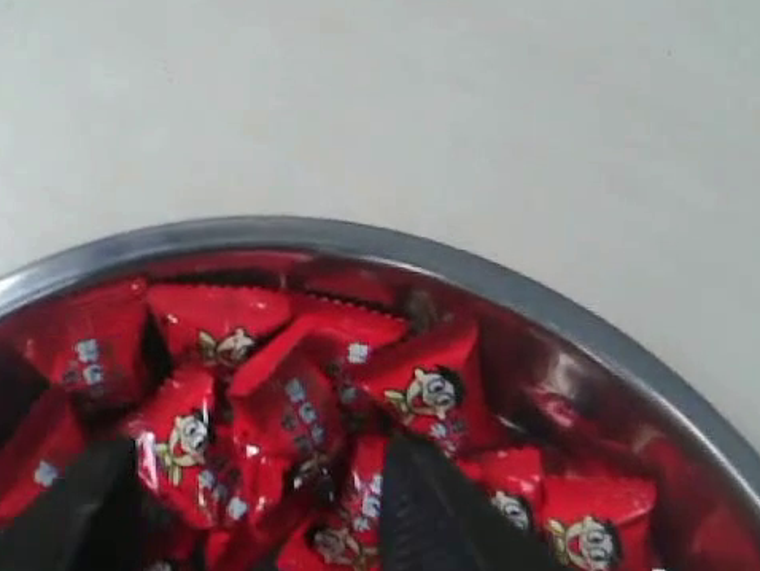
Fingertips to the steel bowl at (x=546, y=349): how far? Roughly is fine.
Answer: roughly 73 millimetres
